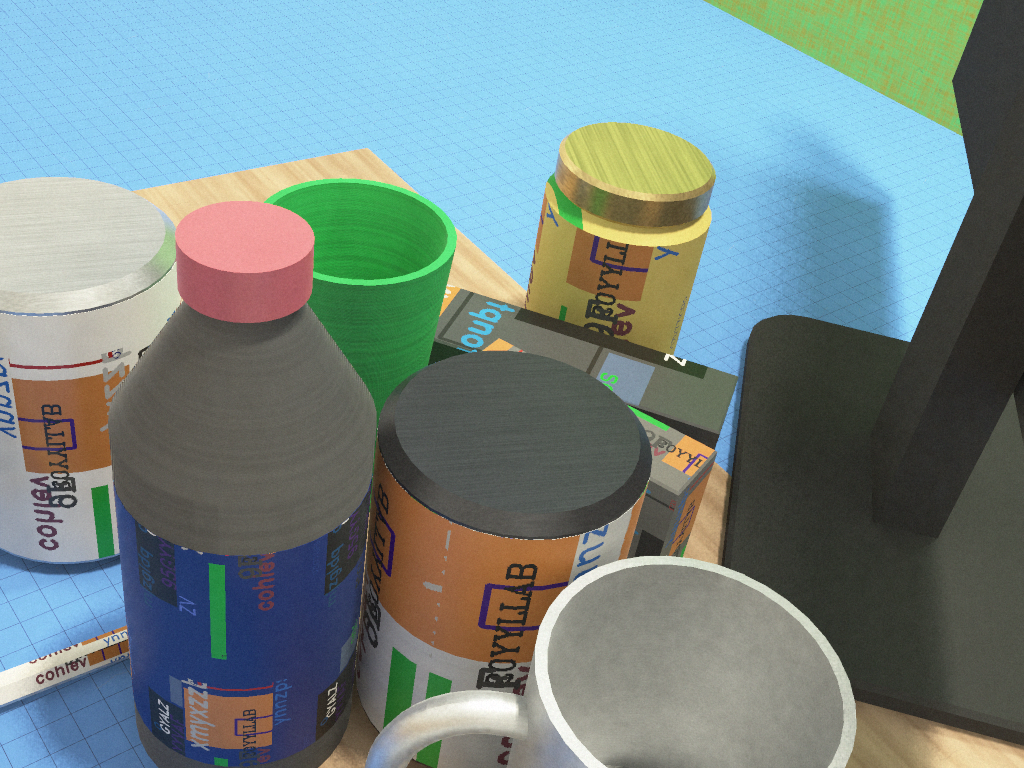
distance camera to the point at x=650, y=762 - 35.5 cm.
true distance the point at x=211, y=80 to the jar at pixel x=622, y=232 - 35.5 cm.
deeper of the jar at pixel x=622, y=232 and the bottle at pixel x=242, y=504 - The jar.
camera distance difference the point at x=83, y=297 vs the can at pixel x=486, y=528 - 4.6 cm.
